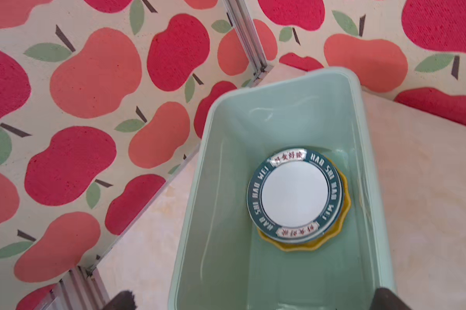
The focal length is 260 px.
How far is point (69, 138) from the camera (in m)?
0.54
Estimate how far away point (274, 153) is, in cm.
58.7
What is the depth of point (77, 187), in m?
0.59
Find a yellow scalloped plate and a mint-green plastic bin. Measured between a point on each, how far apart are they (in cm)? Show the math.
Yellow scalloped plate: pixel (311, 245), depth ≈ 45.5 cm
Mint-green plastic bin: pixel (254, 295), depth ≈ 47.0 cm
Difference in the image plane ≈ 13.4 cm
Depth difference = 47.0 - 45.5 = 1.5 cm
Total distance = √(difference in the image plane² + depth difference²) = √(13.4² + 1.5²) = 13.5 cm
